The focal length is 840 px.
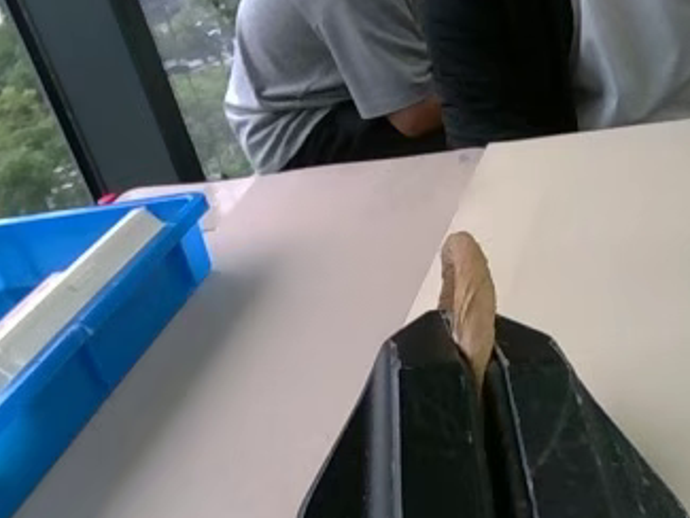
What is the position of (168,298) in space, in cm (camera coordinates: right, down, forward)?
(-12.0, 2.8, 58.9)

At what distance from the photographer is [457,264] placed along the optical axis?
0.095 meters

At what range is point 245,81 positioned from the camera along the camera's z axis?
116.3 centimetres

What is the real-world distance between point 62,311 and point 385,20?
65.7cm

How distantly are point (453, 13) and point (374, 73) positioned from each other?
20.9 centimetres

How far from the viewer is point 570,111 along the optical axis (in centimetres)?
87.0

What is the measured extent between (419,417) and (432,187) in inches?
26.53

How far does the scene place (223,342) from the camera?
54.3 centimetres

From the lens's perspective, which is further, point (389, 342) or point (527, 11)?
point (527, 11)

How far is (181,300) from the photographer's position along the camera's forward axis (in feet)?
1.976

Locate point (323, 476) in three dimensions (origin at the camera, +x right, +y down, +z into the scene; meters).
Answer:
(-0.002, 0.018, 0.068)

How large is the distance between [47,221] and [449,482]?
0.671 meters

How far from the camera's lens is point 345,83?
43.85 inches

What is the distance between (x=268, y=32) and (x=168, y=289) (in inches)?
23.60

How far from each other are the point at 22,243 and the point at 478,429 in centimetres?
69.5

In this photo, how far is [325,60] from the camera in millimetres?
1104

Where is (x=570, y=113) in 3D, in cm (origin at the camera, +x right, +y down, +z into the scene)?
(23.4, -15.0, 87.1)

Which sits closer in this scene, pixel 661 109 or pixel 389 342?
pixel 389 342

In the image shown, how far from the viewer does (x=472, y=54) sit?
2.826ft

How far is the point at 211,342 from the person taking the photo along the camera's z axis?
0.547m
